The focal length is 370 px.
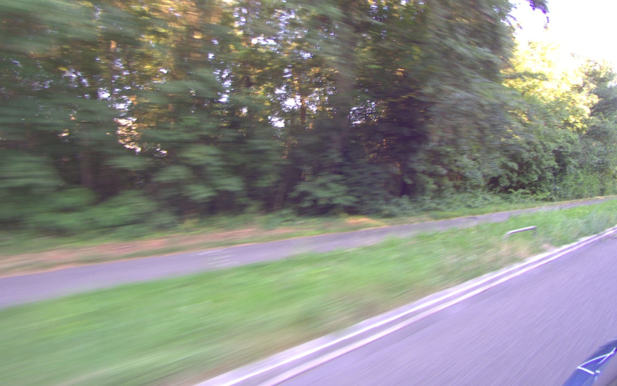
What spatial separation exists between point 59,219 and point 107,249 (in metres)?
1.33

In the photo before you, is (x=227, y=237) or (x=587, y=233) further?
(x=587, y=233)

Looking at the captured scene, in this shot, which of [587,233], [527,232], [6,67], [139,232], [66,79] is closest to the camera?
[6,67]

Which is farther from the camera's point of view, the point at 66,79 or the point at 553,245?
the point at 553,245

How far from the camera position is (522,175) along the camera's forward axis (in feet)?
84.9

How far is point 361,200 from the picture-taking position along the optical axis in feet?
43.2

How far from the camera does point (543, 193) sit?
2663 cm

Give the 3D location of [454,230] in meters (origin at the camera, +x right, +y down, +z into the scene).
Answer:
(4.00, 0.97, 10.53)

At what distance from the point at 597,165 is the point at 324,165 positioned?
3253 centimetres

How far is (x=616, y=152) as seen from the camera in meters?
36.1

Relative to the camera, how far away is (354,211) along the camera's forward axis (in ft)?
47.8

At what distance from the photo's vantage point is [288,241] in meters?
8.80

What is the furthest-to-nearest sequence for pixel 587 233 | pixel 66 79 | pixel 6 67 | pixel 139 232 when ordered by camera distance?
pixel 587 233
pixel 139 232
pixel 66 79
pixel 6 67

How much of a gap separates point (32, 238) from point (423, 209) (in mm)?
14140

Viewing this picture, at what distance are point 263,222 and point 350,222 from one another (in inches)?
119

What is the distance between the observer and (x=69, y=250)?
6.93 metres

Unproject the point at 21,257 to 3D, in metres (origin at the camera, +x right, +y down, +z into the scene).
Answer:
(-4.94, 1.07, 6.21)

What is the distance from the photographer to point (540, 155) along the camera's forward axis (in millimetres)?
25355

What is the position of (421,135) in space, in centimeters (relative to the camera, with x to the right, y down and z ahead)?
(440, -218, 1483)

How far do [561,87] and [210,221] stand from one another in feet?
95.6

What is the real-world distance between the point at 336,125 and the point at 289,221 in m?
3.66

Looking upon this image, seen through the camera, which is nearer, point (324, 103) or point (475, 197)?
point (324, 103)

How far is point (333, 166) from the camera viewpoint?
514 inches
